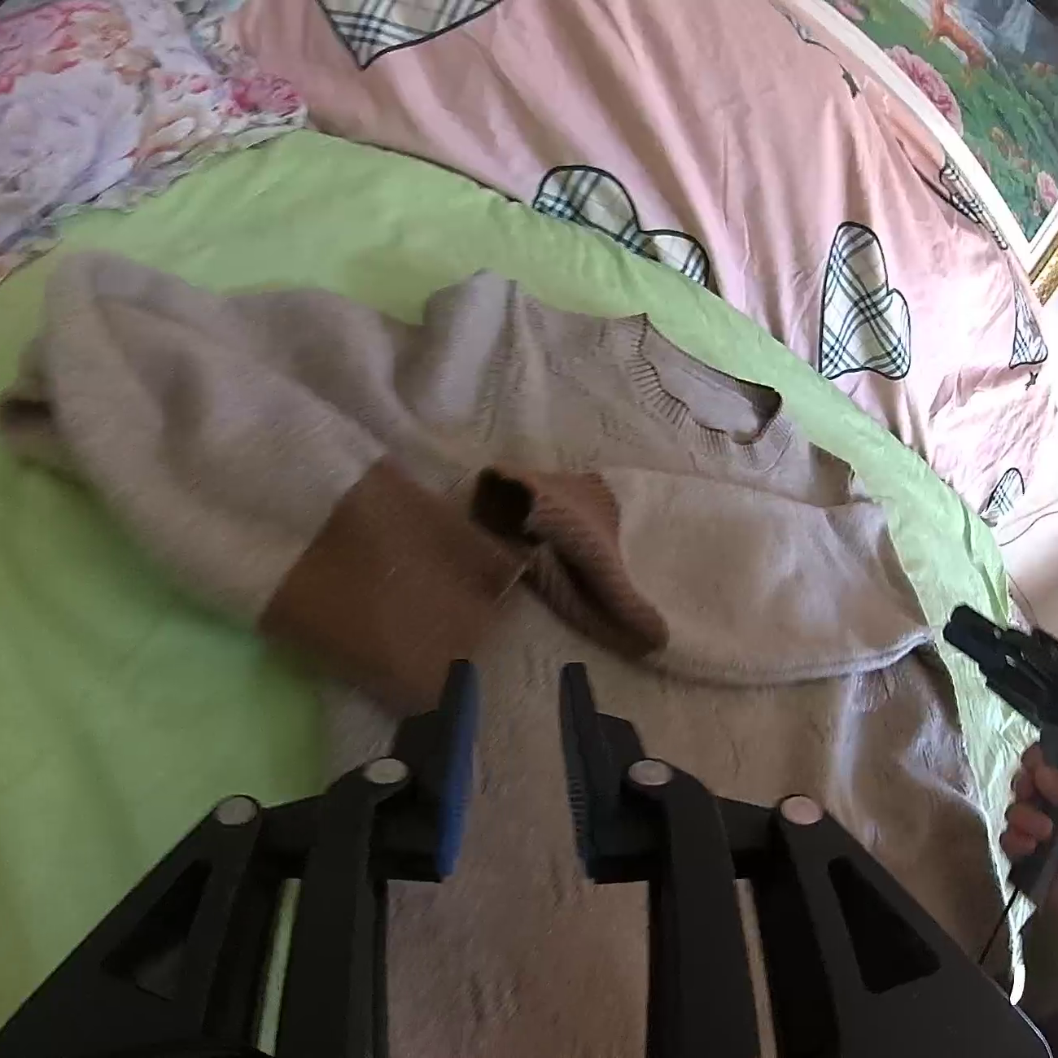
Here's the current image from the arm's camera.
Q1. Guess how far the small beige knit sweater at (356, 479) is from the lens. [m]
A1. 0.160

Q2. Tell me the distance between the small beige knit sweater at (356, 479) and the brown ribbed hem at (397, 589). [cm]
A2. 4.0

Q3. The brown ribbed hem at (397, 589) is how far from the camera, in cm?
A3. 15.1

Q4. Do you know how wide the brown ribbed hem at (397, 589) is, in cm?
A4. 6.0

